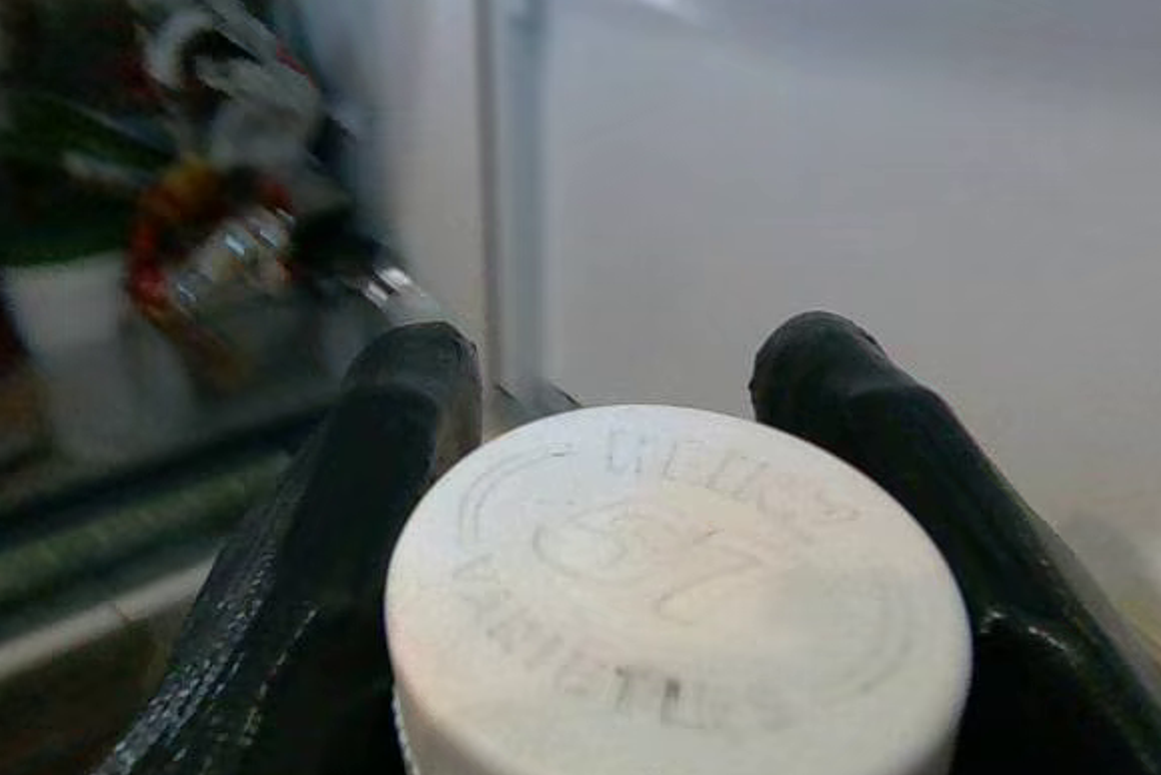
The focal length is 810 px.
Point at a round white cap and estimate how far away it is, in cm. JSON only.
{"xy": [647, 597], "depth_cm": 5.6}
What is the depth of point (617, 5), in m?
0.36
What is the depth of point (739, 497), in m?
0.06
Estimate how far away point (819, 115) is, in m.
0.29
